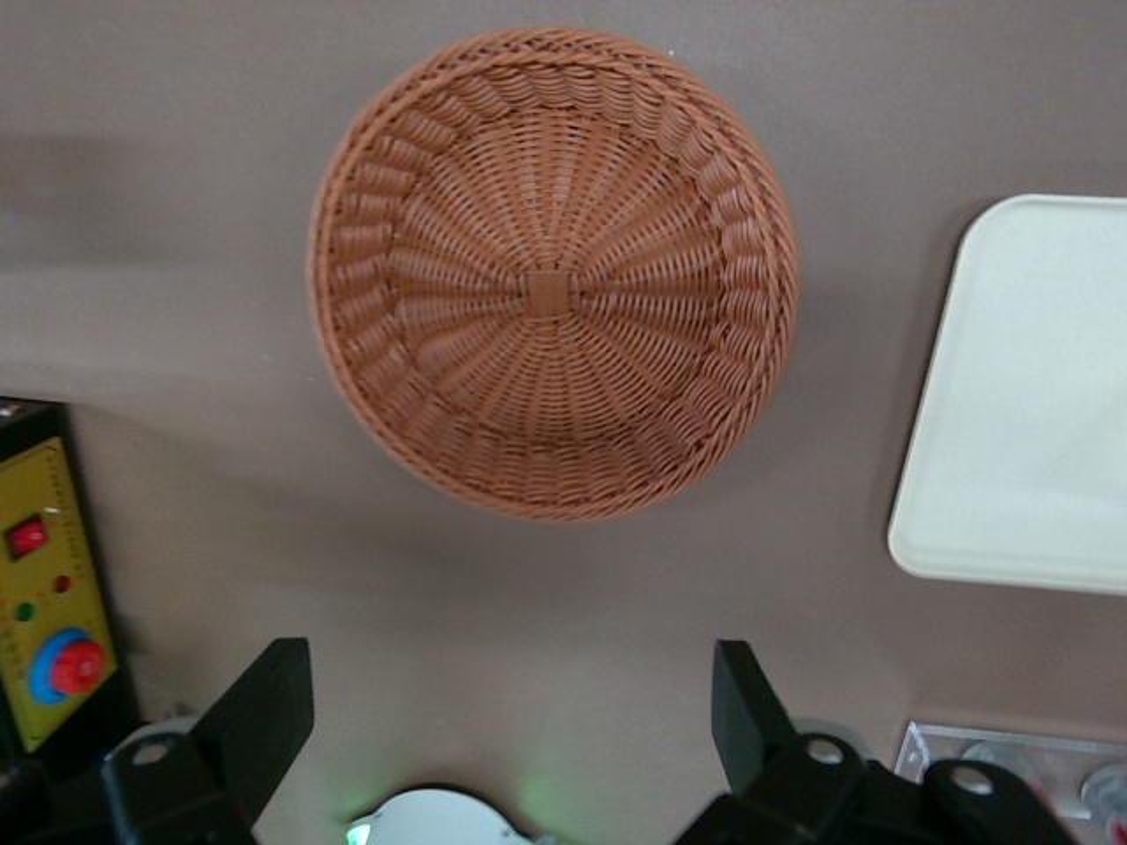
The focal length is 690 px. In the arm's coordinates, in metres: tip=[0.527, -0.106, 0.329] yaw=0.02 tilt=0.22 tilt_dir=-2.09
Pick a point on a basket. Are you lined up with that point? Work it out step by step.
Basket: pixel (553, 270)
Spot straight below the gripper: (600, 345)
Gap right in the image: about -0.030 m
Gap up in the image: about 0.050 m
Image right, in the arm's axes = (cos(yaw), sin(yaw)) = (cos(0.02), sin(0.02)) = (1.000, 0.020)
Image up, in the arm's axes = (-sin(yaw), cos(yaw)) = (-0.020, 1.000)
Move = gap right * image right + gap up * image up = -0.030 * (1.000, 0.020) + 0.050 * (-0.020, 1.000) = (-0.031, 0.049) m
Goal = tip + move = (0.527, -0.106) + (-0.031, 0.049) = (0.496, -0.057) m
Distance to move = sqrt((-0.031)^2 + 0.049^2) = 0.058 m
Lined up (within 0.02 m)? 0.058 >= 0.02, so no
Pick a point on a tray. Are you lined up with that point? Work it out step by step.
Tray: pixel (1031, 396)
Spot straight below the gripper: (600, 345)
Gap right in the image: about 0.284 m
Gap up in the image: about -0.035 m
Image right, in the arm's axes = (cos(yaw), sin(yaw)) = (cos(0.02), sin(0.02)) = (1.000, 0.020)
Image up, in the arm's axes = (-sin(yaw), cos(yaw)) = (-0.020, 1.000)
Move = gap right * image right + gap up * image up = 0.284 * (1.000, 0.020) + (-0.035) * (-0.020, 1.000) = (0.285, -0.029) m
Goal = tip + move = (0.527, -0.106) + (0.285, -0.029) = (0.812, -0.135) m
Distance to move = sqrt(0.285^2 + (-0.029)^2) = 0.286 m
Lined up (within 0.02 m)? 0.286 >= 0.02, so no
